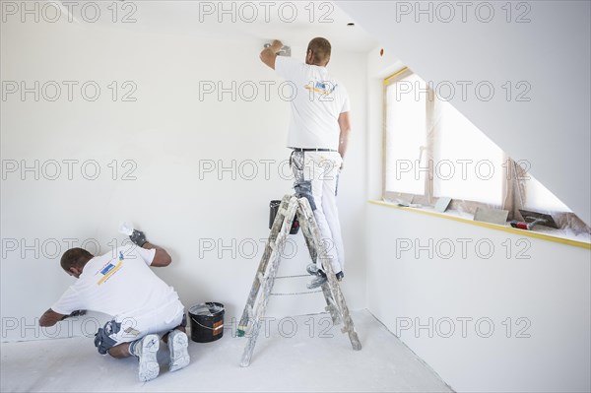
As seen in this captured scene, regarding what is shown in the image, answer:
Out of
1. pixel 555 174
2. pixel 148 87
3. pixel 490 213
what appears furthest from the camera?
pixel 148 87

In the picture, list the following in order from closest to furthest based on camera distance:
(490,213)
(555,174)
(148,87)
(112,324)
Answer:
1. (555,174)
2. (490,213)
3. (112,324)
4. (148,87)

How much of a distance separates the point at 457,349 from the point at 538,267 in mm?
759

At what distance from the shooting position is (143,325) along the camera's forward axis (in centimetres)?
216

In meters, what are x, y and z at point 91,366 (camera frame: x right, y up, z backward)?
(-1.36, -1.13, -2.21)

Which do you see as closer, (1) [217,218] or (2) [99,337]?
(2) [99,337]

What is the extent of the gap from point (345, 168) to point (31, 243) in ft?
8.43

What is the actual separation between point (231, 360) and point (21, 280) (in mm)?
1728

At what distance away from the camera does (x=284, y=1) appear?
2.19 metres

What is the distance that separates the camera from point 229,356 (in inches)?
92.4

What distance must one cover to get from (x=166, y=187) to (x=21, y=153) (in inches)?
41.8

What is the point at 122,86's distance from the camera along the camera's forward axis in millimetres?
2598

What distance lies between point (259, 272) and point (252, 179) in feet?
2.57

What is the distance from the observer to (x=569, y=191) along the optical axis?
52 centimetres

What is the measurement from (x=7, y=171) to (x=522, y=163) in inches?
125

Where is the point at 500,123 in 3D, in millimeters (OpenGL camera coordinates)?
(337, 120, -546)

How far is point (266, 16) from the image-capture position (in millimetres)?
2371

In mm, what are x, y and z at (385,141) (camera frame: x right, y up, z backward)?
(801, 490, -2959)

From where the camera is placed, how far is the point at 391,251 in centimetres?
263

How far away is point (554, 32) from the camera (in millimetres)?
498

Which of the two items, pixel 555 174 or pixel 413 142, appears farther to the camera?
pixel 413 142

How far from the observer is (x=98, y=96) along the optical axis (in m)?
2.57

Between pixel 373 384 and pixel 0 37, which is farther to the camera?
pixel 0 37
